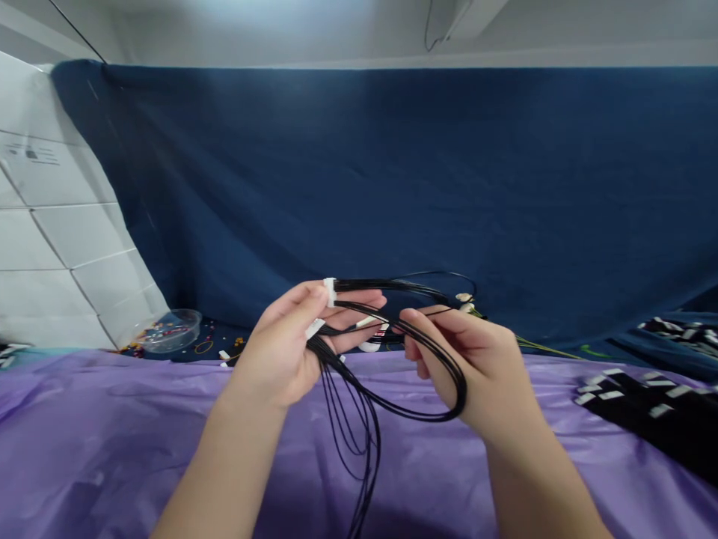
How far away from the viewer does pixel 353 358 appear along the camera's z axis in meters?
0.469

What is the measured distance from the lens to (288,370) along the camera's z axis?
0.159 meters

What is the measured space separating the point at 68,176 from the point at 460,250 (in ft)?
2.459

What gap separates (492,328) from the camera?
0.169 meters

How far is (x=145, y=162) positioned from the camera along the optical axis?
0.379 meters

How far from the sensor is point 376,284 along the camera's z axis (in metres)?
0.190

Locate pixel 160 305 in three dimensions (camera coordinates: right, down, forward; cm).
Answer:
(-54.0, 13.2, 57.1)

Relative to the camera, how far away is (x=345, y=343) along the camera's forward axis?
19.3cm

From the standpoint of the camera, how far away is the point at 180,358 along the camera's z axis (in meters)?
0.437

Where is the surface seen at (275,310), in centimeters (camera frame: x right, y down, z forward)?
(-6.9, 4.4, 18.5)

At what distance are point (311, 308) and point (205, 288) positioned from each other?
0.475 meters

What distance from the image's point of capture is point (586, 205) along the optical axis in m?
0.509

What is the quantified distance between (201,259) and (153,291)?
0.217 meters

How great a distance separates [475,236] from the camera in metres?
0.524

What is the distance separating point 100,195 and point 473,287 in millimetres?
824

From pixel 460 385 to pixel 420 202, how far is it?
42.1 centimetres

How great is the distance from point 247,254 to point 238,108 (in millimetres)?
342

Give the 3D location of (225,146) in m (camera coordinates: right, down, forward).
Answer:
(-0.238, -0.291, 0.385)
